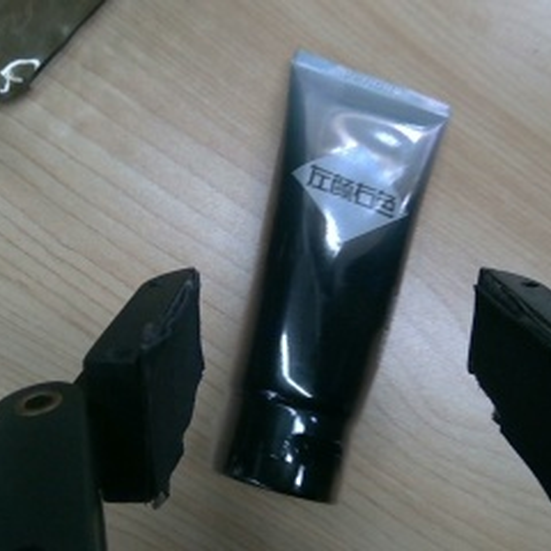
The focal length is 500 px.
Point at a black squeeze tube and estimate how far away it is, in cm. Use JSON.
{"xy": [336, 285], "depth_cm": 14.6}
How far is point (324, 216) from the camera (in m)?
0.151
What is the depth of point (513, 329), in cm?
8.6
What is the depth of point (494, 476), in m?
0.165
